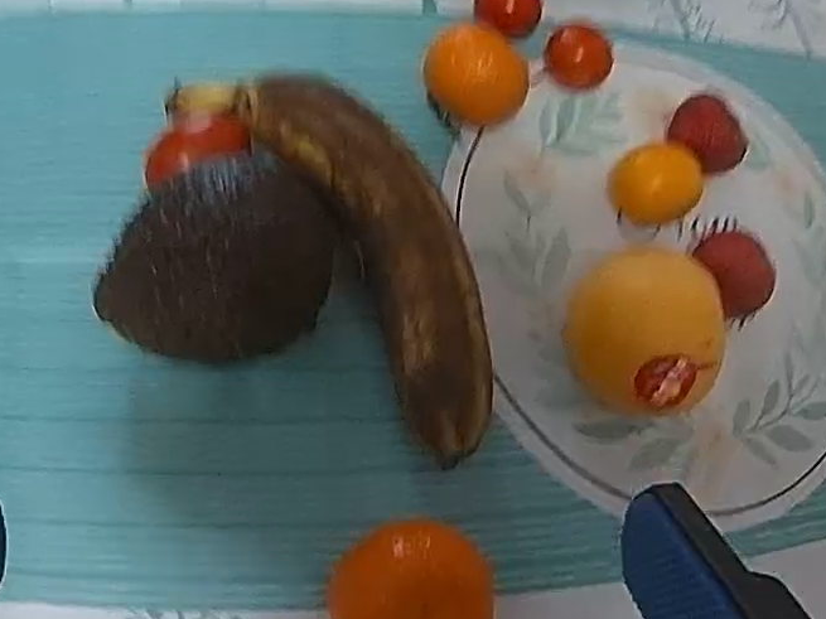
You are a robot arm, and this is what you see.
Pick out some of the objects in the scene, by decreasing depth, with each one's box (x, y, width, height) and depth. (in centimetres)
red tomato: [545, 24, 69, 67], 28.7 cm
red lychee: [666, 93, 82, 82], 27.4 cm
orange fruit: [424, 23, 107, 104], 26.6 cm
orange fruit: [607, 142, 97, 84], 26.2 cm
red tomato: [144, 116, 107, 73], 25.2 cm
red lychee: [691, 224, 86, 96], 25.0 cm
brown banana: [170, 74, 323, 394], 23.5 cm
orange fruit: [564, 247, 162, 168], 21.9 cm
dark avocado: [93, 151, 245, 212], 20.7 cm

